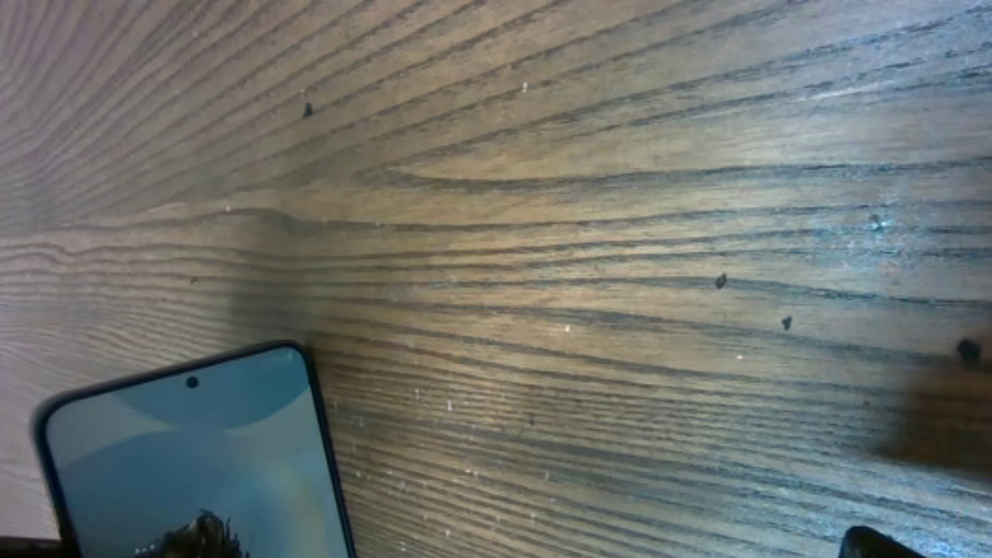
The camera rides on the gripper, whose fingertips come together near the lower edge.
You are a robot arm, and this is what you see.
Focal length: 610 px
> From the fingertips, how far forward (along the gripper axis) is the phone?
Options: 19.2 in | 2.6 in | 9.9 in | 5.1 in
2.6 in
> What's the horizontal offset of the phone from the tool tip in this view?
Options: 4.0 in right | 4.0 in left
4.0 in left
